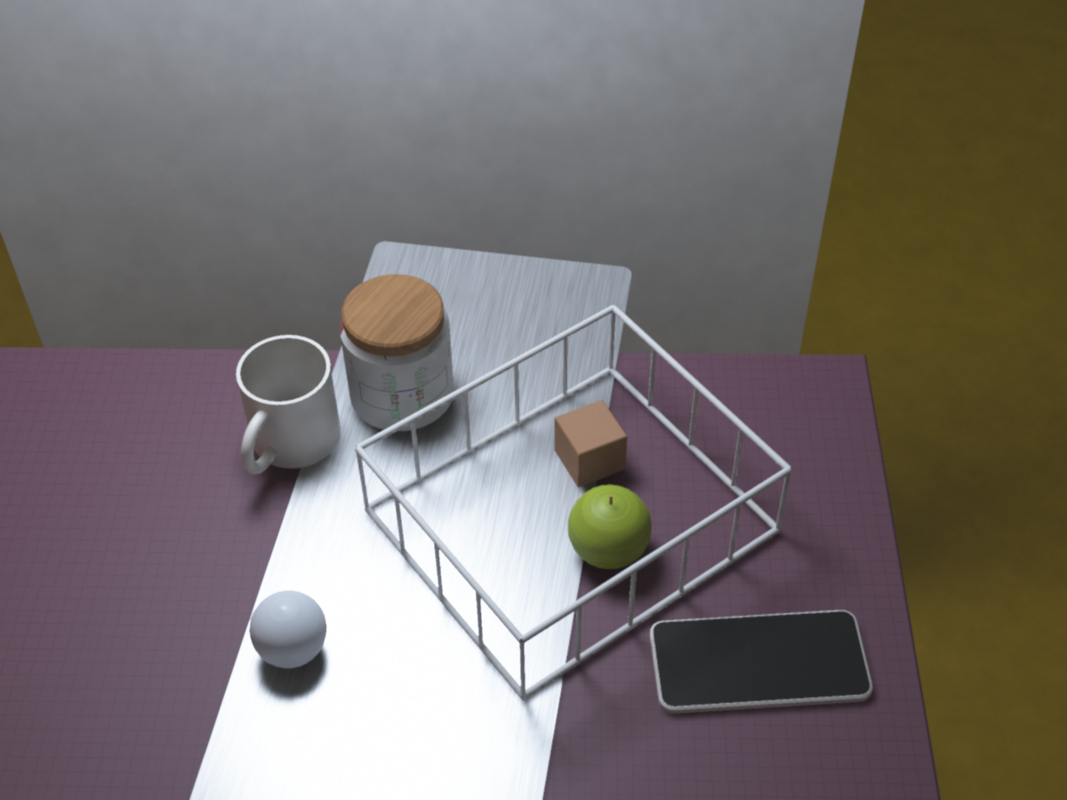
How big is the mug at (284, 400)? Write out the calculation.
True span: about 10.8 cm
Opposite edges: (276, 337), (294, 468)
Span in pixels = sqrt((294 - 276)^2 + (468 - 337)^2) = 132 px
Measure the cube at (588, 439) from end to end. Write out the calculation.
True span: about 5.9 cm
Opposite edges: (577, 409), (603, 476)
Span in pixels = sqrt((603 - 577)^2 + (476 - 409)^2) = 72 px
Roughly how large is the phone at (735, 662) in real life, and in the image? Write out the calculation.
True span: about 15.6 cm
Opposite edges: (654, 668), (865, 654)
Span in pixels = sqrt((865 - 654)^2 + (668 - 654)^2) = 211 px
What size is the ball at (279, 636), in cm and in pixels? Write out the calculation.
True span: about 5.5 cm
Opposite edges: (260, 656), (315, 601)
Span in pixels = sqrt((315 - 260)^2 + (656 - 601)^2) = 78 px
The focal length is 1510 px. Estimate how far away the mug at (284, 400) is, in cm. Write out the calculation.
Distance = focal length * true span / span in pixels = 1510 * 10.8 / 132 = 123.5 cm
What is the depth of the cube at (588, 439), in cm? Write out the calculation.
Distance = focal length * true span / span in pixels = 1510 * 5.9 / 72 = 123.7 cm
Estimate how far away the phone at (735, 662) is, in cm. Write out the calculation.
Distance = focal length * true span / span in pixels = 1510 * 15.6 / 211 = 111.6 cm
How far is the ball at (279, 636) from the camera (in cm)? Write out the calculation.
Distance = focal length * true span / span in pixels = 1510 * 5.5 / 78 = 106.5 cm
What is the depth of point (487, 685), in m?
1.108
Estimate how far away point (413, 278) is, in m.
1.233
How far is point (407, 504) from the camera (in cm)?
111.4
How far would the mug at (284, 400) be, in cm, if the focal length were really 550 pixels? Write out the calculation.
Distance = focal length * true span / span in pixels = 550 * 10.8 / 132 = 45.0 cm
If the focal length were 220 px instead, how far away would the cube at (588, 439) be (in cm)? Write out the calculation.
Distance = focal length * true span / span in pixels = 220 * 5.9 / 72 = 18.0 cm
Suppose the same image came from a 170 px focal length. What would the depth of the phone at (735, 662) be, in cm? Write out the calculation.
Distance = focal length * true span / span in pixels = 170 * 15.6 / 211 = 12.6 cm
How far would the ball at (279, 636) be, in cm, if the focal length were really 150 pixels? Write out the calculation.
Distance = focal length * true span / span in pixels = 150 * 5.5 / 78 = 10.6 cm
